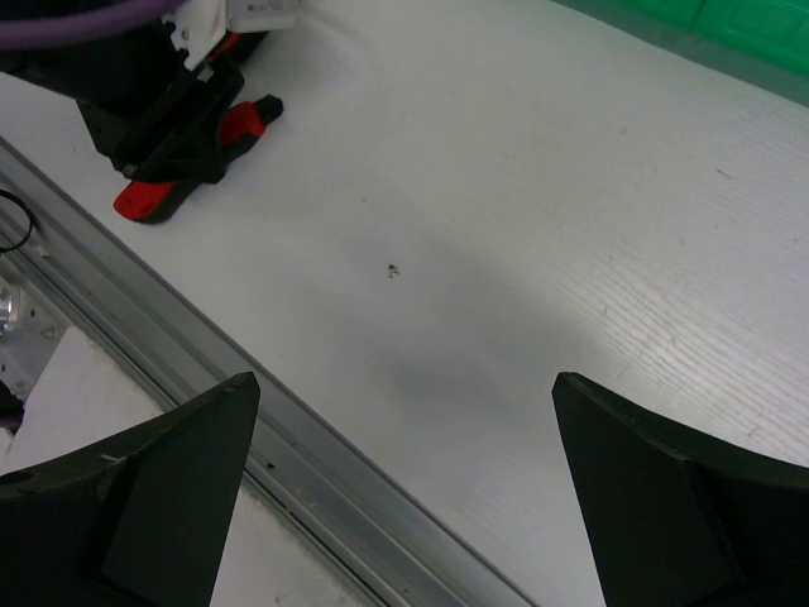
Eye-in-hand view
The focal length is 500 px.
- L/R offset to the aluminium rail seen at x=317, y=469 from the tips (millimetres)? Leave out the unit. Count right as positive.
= -63
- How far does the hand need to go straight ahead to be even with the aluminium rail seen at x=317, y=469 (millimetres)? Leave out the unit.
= 68
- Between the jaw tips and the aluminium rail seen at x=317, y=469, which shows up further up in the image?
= the jaw tips
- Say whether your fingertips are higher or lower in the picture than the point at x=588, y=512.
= higher
